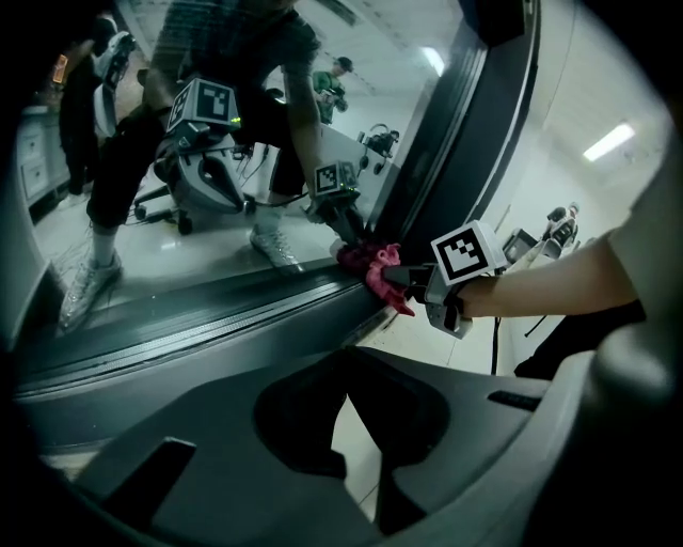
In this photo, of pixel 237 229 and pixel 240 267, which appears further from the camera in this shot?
pixel 237 229

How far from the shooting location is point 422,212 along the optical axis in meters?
0.338

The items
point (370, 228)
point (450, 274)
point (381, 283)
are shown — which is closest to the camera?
point (450, 274)

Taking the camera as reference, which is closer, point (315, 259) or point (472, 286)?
point (472, 286)

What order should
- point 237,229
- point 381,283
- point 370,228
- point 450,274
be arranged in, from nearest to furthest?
point 450,274, point 381,283, point 370,228, point 237,229

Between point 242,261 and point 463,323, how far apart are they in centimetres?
61.4

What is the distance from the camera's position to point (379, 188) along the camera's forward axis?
1277 mm

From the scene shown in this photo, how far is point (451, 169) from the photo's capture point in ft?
0.911

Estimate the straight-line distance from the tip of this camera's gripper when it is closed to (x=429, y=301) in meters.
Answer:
0.159

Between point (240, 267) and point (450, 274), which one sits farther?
point (240, 267)

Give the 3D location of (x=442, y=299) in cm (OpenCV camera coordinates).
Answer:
(13.6, 3.8, 20.0)

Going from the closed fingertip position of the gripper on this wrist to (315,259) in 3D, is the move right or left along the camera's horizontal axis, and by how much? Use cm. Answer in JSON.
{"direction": "left", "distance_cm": 12.7}

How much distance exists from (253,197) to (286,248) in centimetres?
48.6

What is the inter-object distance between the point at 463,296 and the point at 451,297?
17 millimetres

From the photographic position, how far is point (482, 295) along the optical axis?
6.95 inches

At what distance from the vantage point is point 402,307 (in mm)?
294

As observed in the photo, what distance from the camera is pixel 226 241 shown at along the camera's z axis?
53.6 centimetres

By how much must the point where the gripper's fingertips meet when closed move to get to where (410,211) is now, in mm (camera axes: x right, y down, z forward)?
(150, -198, 241)

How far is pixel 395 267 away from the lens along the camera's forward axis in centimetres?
28.2

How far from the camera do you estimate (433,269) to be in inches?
8.34

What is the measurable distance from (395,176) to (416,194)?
0.072 meters

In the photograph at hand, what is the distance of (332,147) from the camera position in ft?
2.541

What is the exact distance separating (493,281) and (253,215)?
3.131 ft

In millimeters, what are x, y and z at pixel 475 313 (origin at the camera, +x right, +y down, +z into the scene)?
(191, 60, 191)

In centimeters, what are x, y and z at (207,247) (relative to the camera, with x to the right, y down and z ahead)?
(-49.5, -9.0, 47.9)

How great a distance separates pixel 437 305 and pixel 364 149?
1.139 m
